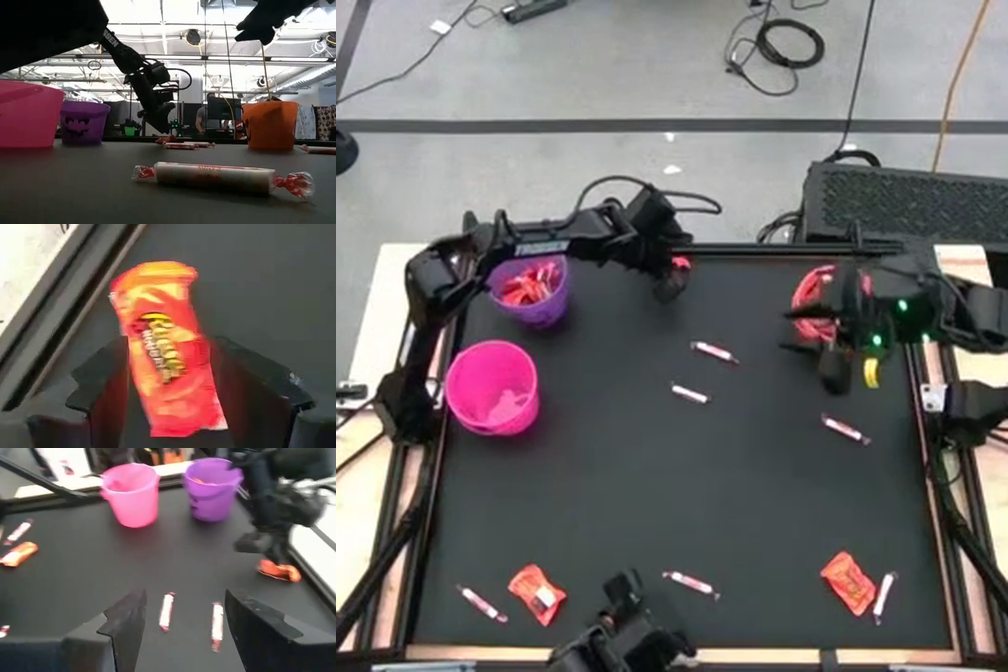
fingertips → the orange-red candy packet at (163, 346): 1.0 cm
